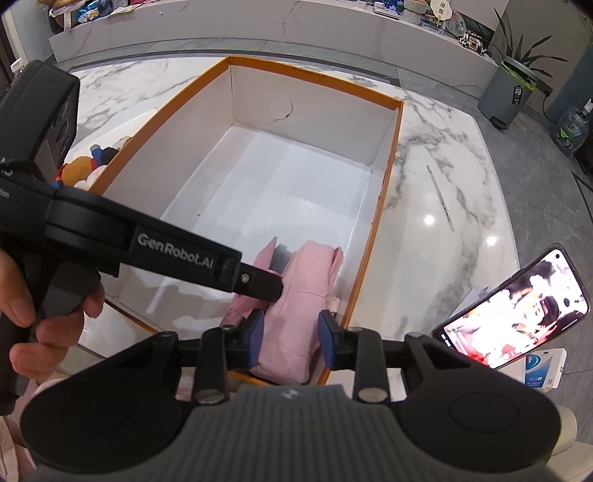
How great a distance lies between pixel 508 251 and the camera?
12.67 inches

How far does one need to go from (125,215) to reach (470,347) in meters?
0.284

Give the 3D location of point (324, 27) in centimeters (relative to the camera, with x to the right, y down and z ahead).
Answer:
(17.7, -124.3, 116.6)

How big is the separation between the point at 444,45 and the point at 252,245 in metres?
1.642

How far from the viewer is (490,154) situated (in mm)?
1038

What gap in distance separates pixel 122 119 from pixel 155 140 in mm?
243

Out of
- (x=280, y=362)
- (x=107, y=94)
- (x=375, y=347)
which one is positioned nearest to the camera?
(x=375, y=347)

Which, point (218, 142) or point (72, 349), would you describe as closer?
point (72, 349)

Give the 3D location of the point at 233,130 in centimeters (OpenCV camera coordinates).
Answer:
(-8.2, -16.9, 35.8)

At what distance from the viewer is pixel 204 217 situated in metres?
0.297

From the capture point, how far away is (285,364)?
0.132 meters

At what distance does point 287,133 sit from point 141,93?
0.315 meters

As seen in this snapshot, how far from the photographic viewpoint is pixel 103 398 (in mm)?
47

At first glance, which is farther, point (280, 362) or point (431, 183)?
point (431, 183)

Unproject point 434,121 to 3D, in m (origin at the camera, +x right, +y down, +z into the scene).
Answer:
(0.263, -0.241, 0.427)

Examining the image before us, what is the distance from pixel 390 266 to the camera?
0.292 meters

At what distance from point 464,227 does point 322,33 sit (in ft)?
4.856

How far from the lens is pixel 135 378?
56mm

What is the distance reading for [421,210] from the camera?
1.081ft

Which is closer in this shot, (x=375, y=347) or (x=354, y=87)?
(x=375, y=347)

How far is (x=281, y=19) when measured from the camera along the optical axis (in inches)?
45.54

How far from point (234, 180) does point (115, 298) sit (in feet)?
0.627

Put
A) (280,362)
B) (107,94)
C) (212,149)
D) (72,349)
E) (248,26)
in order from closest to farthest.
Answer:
(280,362), (72,349), (212,149), (107,94), (248,26)
